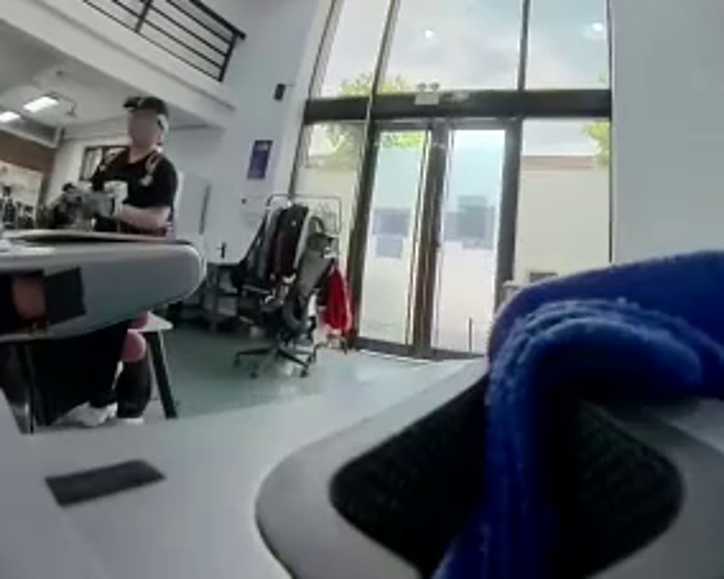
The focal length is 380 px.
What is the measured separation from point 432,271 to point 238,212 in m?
2.388

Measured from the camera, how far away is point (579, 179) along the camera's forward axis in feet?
9.710

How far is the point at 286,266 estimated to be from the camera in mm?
3970

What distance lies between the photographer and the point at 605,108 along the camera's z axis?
2.716m

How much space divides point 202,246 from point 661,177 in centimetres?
497.6

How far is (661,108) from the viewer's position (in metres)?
2.265

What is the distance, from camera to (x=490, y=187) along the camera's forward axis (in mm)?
3424

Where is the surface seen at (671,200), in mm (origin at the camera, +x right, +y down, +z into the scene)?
(2395, -599, 2324)

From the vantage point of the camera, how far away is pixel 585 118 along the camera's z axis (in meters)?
2.871

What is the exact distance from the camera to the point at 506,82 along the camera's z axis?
3.239 metres

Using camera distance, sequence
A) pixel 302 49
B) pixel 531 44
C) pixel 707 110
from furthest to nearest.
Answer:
pixel 302 49
pixel 531 44
pixel 707 110

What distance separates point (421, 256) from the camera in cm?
382.4

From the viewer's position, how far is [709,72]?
1963 mm

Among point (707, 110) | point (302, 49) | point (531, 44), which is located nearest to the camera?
point (707, 110)

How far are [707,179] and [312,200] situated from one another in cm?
374.6

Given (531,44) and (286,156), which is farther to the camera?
(286,156)

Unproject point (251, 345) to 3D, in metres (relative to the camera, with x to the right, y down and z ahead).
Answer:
(-1.089, 0.558, 4.147)

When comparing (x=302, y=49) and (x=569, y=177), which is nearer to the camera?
(x=569, y=177)

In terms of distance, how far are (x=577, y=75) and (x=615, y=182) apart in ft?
4.029

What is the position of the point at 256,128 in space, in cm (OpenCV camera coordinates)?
(-134.5, -180.4, 457.2)

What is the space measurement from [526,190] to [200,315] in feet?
12.402

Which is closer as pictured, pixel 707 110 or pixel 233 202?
pixel 707 110

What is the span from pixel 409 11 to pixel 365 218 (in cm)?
249.4
